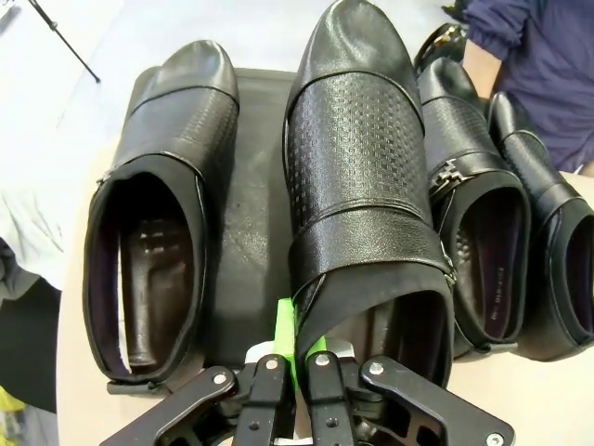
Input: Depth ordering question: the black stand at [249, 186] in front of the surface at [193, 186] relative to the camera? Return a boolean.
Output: False
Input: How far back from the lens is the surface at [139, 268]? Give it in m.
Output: 0.20 m
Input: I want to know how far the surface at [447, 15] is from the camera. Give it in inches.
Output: 86 in
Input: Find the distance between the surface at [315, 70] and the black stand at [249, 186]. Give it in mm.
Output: 128 mm
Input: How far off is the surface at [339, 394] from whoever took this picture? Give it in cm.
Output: 9 cm
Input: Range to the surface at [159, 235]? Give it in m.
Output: 0.22 m
